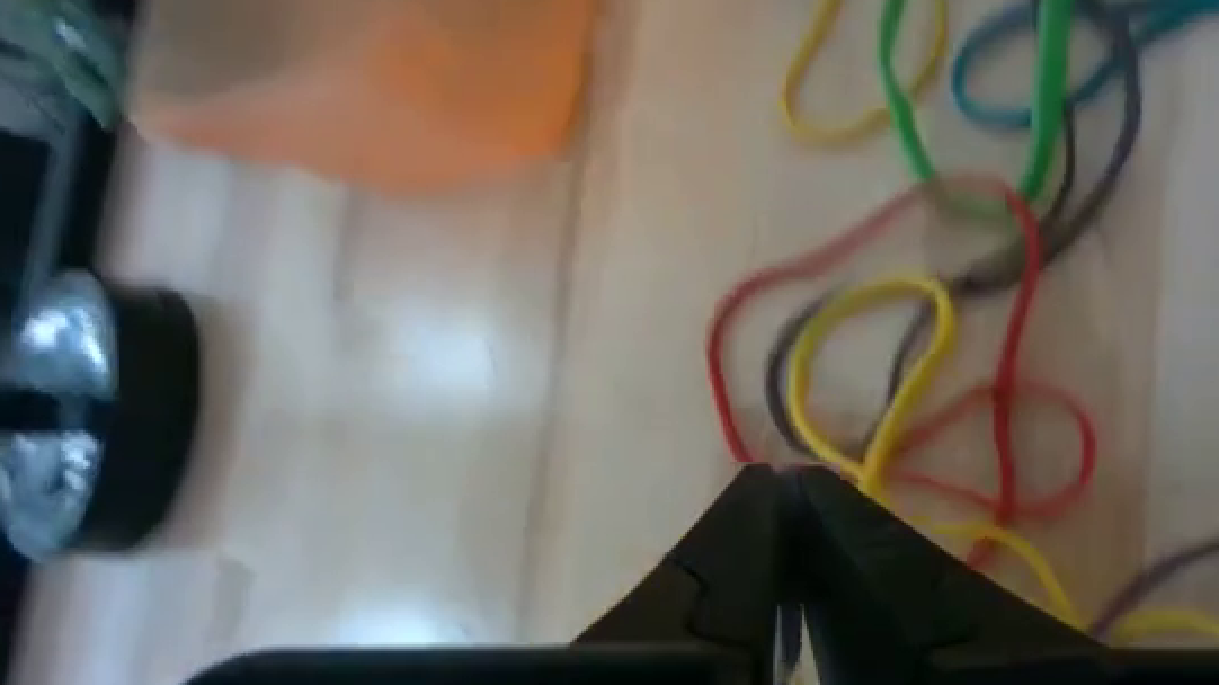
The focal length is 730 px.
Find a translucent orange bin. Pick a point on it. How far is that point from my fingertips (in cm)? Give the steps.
Where the fingertips would meet: pixel (788, 497), depth ≈ 11.0 cm
Translucent orange bin: pixel (361, 68), depth ≈ 15.7 cm
Forward = object depth - fingertip depth = 15.7 - 11.0 = 4.7 cm
Right of the fingertips ≈ -8.8 cm
Down from the fingertips ≈ -8.4 cm
Total distance = √(forward² + right² + down²) = √(4.7² + (-8.8)² + (-8.4)²) = 13.0 cm
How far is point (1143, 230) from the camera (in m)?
0.130
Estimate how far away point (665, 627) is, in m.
0.061
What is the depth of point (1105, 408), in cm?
13.0
